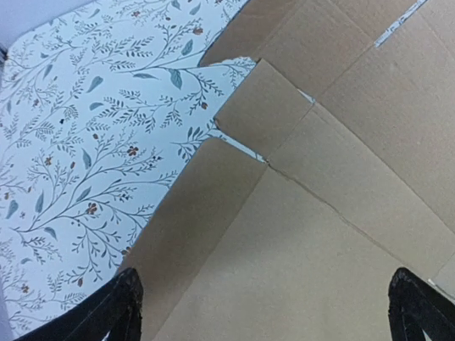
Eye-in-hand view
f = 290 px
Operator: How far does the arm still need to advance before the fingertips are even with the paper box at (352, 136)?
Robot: Roughly 0.14 metres
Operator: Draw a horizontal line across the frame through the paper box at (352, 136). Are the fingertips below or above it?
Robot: Below
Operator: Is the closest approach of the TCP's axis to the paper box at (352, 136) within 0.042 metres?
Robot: Nope
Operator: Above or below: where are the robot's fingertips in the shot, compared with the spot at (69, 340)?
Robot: Above
